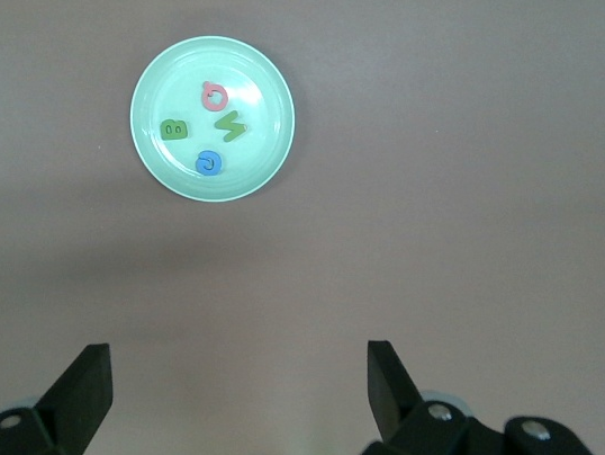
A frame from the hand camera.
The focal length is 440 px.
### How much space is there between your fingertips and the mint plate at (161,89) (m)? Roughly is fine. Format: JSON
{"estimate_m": 0.43}

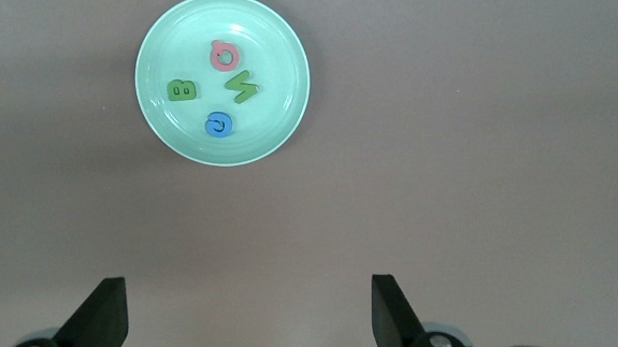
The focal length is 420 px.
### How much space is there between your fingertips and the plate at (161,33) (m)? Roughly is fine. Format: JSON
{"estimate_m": 0.37}

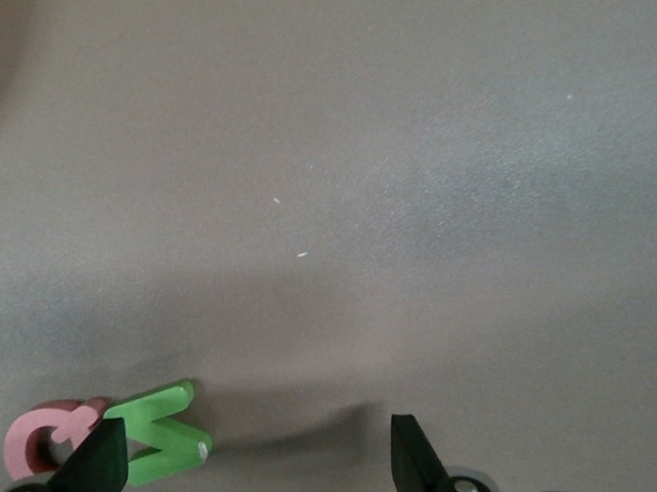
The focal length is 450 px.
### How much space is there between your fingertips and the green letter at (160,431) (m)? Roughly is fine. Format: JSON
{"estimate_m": 0.03}

